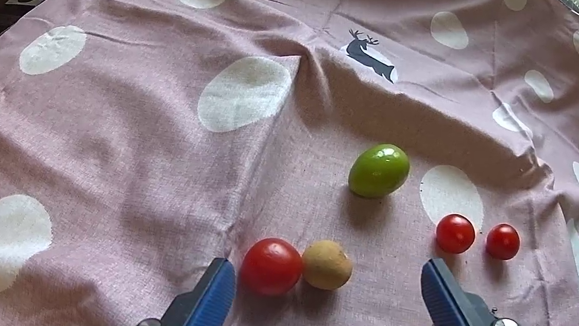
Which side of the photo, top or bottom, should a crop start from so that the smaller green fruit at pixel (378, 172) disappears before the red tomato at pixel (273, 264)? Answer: Top
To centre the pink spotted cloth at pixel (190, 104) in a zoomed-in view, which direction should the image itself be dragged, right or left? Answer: Right
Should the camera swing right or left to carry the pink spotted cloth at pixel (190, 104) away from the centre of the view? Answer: Right
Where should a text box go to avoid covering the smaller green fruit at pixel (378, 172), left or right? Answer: Left
